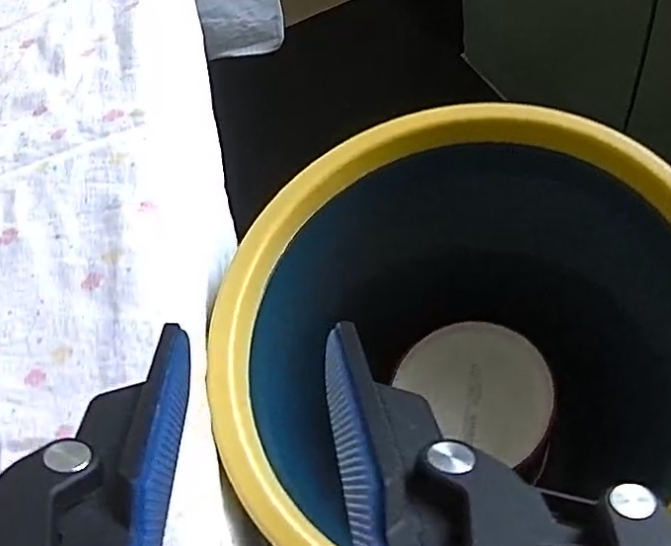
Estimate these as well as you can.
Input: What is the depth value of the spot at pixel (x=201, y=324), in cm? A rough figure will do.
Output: Maybe 23 cm.
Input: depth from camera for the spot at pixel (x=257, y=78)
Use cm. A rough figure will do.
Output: I'd say 125 cm.
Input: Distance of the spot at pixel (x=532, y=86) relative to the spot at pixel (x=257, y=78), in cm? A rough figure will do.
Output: ~61 cm
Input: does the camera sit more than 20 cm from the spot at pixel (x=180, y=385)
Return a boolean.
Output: false
